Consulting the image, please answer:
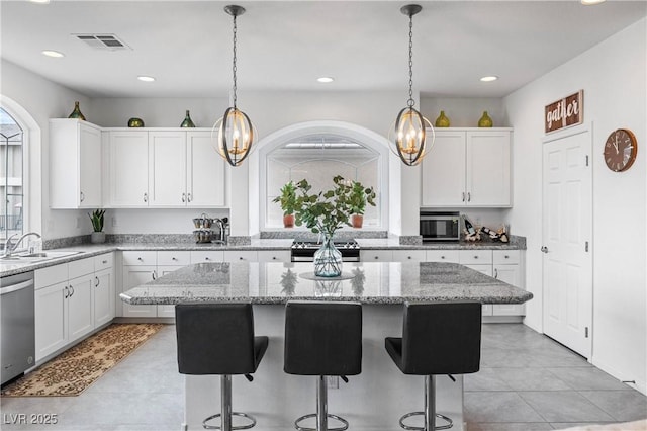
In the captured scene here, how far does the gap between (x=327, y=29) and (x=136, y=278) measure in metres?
3.41

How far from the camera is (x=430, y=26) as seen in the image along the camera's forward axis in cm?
343

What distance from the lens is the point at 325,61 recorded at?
4250 millimetres

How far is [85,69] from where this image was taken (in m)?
4.52

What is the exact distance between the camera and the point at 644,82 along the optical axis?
3342 mm

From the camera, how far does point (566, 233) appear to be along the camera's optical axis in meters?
4.37

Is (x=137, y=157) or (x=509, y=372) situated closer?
(x=509, y=372)

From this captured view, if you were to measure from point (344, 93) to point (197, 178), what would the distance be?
199cm

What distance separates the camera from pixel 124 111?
580cm

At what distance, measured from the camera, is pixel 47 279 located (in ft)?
12.7

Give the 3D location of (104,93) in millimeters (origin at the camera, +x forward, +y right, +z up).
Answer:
(5535, -2600, 1447)

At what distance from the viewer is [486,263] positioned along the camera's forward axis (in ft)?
17.1

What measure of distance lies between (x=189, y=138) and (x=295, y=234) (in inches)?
68.2

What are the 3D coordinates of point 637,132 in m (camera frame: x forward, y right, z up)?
(3.41, 2.30, 0.61)

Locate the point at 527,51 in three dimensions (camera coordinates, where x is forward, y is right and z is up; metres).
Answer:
(4.00, 1.75, 1.41)

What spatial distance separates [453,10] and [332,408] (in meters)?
2.67

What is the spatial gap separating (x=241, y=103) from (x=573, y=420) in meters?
4.39

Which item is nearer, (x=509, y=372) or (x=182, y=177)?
(x=509, y=372)

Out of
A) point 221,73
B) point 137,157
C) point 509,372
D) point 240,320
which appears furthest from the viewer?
point 137,157

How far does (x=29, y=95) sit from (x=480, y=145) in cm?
484

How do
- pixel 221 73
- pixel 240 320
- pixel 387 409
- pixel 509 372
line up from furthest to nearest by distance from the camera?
pixel 221 73, pixel 509 372, pixel 387 409, pixel 240 320

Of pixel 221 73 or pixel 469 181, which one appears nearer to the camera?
pixel 221 73

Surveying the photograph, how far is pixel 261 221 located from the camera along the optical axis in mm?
6012
